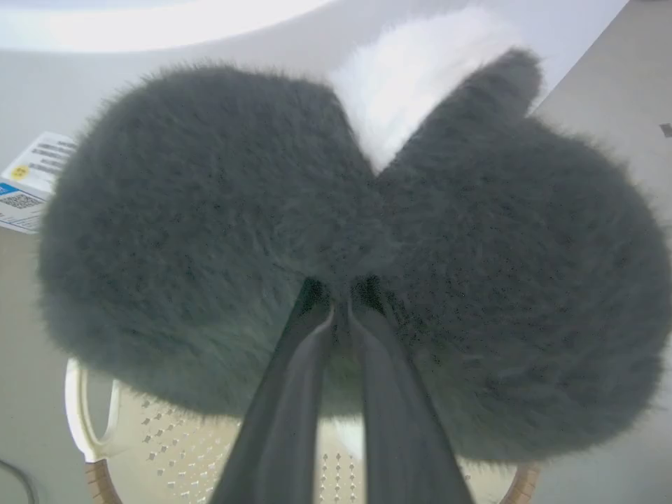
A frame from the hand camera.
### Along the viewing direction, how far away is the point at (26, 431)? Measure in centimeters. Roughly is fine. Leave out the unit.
39

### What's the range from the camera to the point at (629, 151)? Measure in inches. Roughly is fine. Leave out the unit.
17

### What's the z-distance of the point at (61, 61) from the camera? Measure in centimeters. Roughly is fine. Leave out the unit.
20

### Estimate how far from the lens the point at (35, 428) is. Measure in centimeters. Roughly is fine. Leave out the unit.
39

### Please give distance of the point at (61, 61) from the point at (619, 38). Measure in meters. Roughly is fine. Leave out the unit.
0.69

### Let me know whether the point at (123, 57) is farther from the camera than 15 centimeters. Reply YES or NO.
YES

